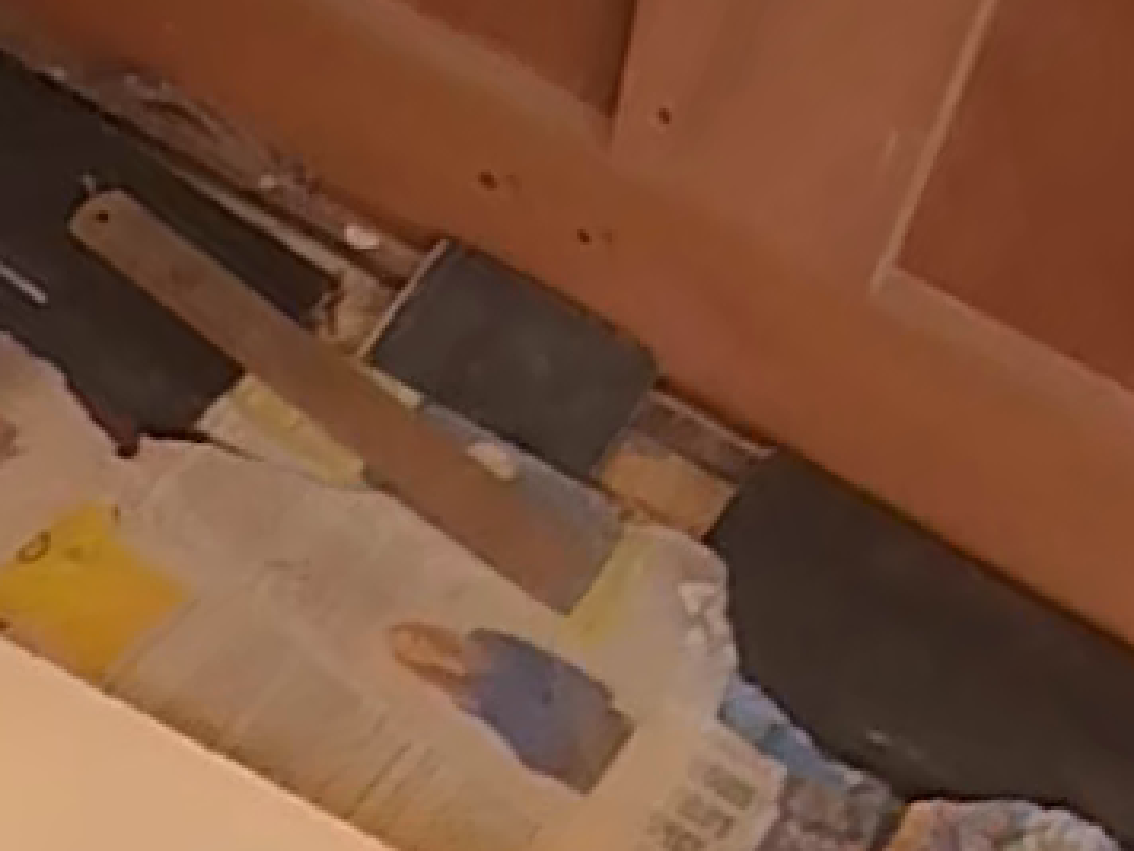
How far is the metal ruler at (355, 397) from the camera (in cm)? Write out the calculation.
Opposite edges: (73, 215), (593, 580)
Real size ≈ 22.9 cm
Size in pixels = √((593 − 73)² + (580 − 215)²) = 635 px
Focal length ≈ 1820 px
Depth = focal length × real size / size in pixels = 1820 × 22.9 / 635 = 65.6 cm
